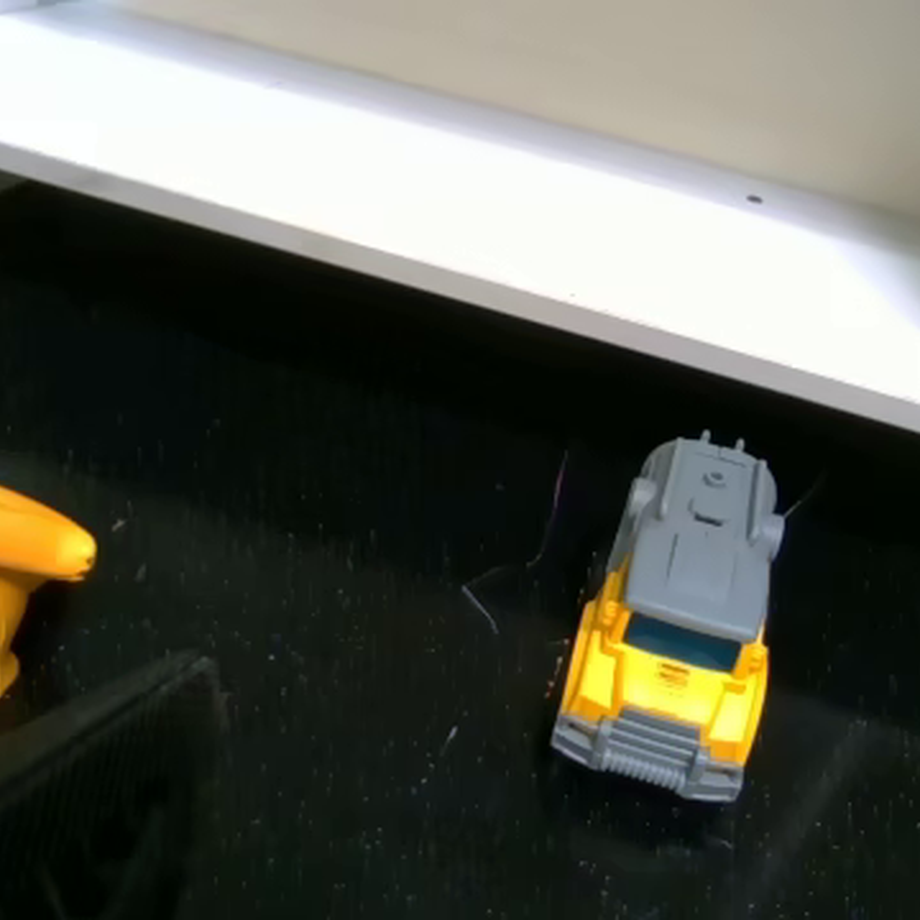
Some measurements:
Query: Tell me the width of the truck in the real world. In cm, please. Roughly is fine. Don't use digits.
Result: five centimetres
Query: Give the true size of the truck along its longest axis. In cm, please. Roughly is fine. Don't use digits.
Result: eleven centimetres
